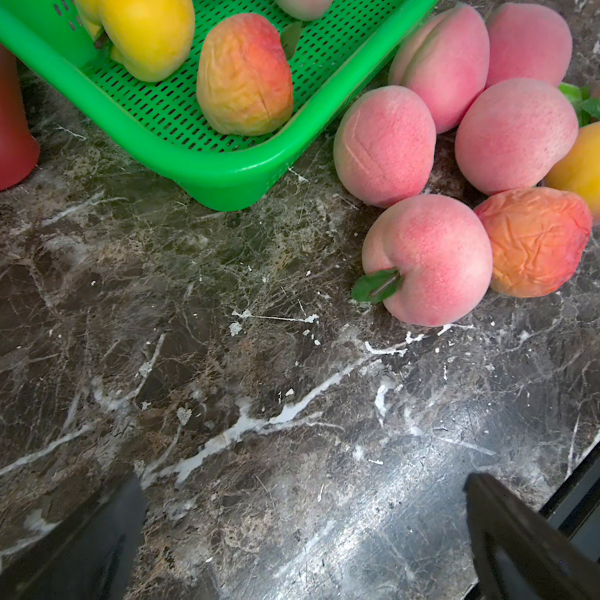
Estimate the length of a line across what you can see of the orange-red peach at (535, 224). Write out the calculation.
Real span ≈ 6.9 cm
Endpoints: (527, 188), (550, 292)
Span in the image = √((550 - 527)² + (292 - 188)²) = 107 px
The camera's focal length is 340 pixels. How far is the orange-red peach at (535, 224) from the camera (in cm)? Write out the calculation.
Depth = focal length × real span / span in the image = 340 × 6.9 / 107 = 21.9 cm
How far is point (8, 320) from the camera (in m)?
0.227
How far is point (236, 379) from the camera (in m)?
0.234
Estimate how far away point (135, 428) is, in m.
0.218
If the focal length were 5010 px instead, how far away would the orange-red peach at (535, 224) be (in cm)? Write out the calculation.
Depth = focal length × real span / span in the image = 5010 × 6.9 / 107 = 323.1 cm
